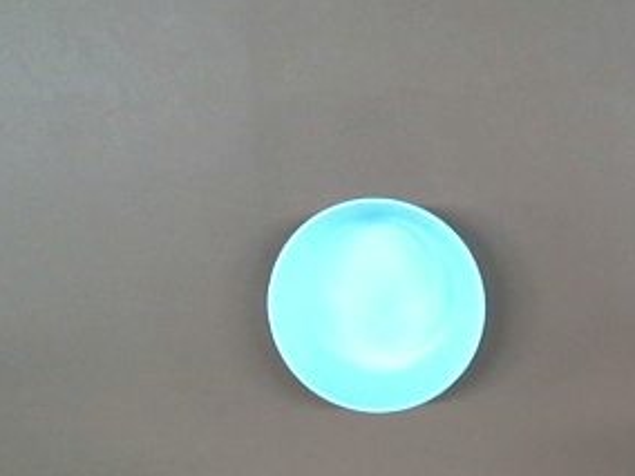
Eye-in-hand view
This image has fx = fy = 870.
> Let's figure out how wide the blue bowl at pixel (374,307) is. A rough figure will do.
Looks like 12cm.
